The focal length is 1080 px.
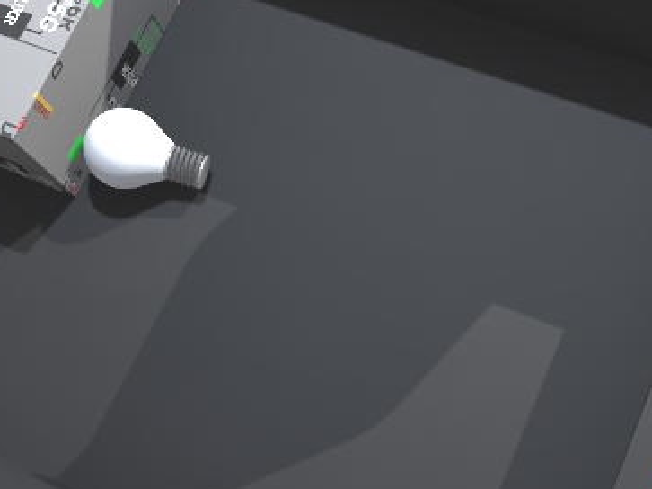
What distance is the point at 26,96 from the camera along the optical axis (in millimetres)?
474

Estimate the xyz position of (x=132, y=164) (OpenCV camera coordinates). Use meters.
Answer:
(-0.087, -0.036, 0.497)

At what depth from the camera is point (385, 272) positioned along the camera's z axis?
1.594ft

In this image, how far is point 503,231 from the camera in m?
0.48

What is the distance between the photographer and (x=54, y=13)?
486 millimetres

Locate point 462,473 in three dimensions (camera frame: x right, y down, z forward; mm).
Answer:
(57, 96, 449)

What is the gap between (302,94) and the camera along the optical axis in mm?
524

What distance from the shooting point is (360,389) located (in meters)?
0.47

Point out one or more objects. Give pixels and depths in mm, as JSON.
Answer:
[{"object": "box", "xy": [51, 22], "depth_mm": 485}, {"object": "bulb", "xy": [139, 153], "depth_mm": 496}]

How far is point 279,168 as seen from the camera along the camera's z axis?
20.22 inches

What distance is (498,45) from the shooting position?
1.681 ft
